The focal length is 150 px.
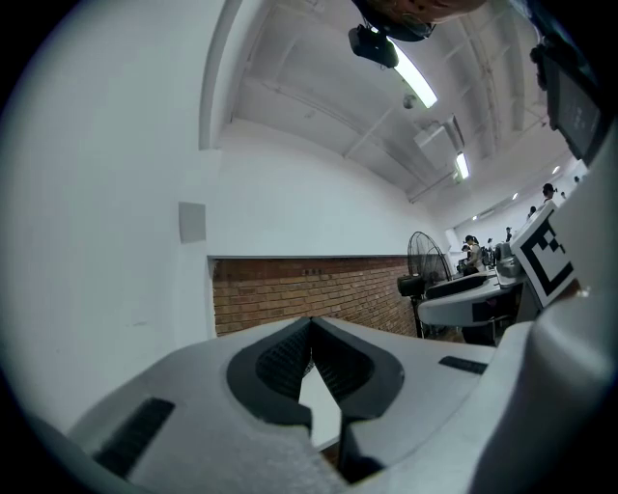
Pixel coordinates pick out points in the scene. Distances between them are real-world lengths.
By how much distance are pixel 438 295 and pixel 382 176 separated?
3.384 metres

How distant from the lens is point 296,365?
8.3 cm

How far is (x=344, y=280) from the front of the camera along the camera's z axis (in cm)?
140.6

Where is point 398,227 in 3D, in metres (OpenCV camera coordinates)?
(1.490, -0.304, 2.208)

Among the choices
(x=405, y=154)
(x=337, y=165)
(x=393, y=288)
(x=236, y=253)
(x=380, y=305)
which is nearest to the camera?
(x=236, y=253)

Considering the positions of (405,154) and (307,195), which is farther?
(405,154)

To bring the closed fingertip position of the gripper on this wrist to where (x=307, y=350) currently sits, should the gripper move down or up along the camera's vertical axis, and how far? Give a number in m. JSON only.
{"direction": "down", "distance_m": 0.027}

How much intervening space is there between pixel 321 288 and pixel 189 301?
0.969 m

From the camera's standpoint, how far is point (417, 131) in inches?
72.02

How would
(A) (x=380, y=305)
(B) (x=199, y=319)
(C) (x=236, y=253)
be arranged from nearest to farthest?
(B) (x=199, y=319), (C) (x=236, y=253), (A) (x=380, y=305)

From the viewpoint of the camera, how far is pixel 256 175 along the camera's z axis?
1172 millimetres

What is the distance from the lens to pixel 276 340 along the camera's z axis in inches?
2.86

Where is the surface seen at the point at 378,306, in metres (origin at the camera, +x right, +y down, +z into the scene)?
(0.782, 0.695, 1.495)

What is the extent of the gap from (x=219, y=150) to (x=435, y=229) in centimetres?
568.7

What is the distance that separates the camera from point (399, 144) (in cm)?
211.6

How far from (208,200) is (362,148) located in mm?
2476

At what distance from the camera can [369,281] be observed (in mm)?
1577

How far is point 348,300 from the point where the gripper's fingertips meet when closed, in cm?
136.6

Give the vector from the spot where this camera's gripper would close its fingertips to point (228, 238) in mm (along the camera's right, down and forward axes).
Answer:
(-532, -96, 766)

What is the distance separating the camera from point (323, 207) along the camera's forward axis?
1422 mm

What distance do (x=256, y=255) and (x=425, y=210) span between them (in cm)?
517.5

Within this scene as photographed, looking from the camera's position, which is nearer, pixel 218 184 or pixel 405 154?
pixel 218 184

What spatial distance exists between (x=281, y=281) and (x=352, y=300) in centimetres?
74.7

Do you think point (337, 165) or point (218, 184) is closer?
point (218, 184)

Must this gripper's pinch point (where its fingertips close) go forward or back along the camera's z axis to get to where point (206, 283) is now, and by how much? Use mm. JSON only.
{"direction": "forward", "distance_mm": 608}

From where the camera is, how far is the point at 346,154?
217.2cm

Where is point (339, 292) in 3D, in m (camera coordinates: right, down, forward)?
(0.285, 0.449, 1.321)
